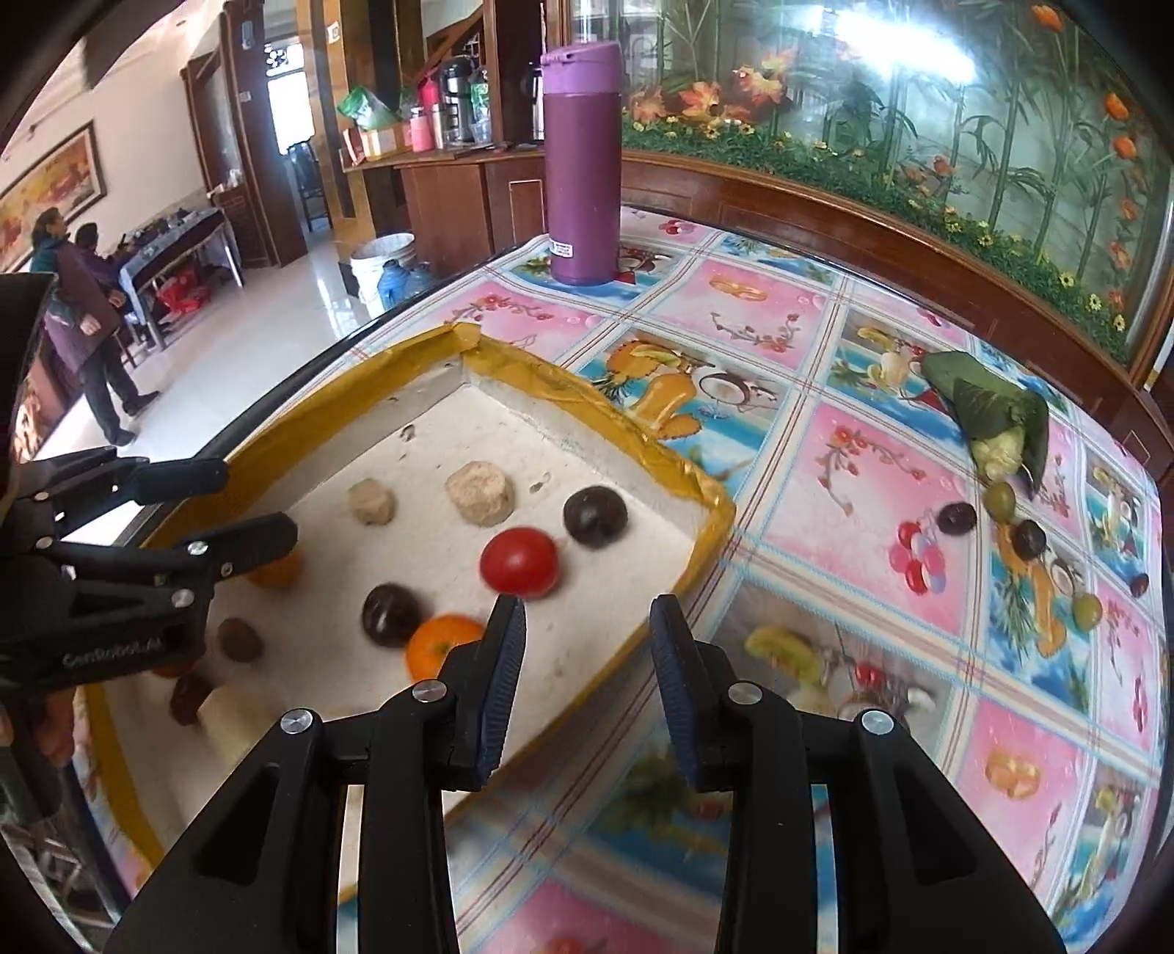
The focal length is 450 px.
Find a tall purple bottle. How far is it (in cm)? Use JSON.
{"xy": [584, 161], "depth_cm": 28.7}
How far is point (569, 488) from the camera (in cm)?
21.8
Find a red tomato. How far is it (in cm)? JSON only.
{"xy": [519, 561], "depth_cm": 16.9}
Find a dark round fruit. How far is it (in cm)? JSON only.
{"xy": [594, 516], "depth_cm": 18.6}
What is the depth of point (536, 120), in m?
1.100
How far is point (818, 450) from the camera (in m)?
0.239
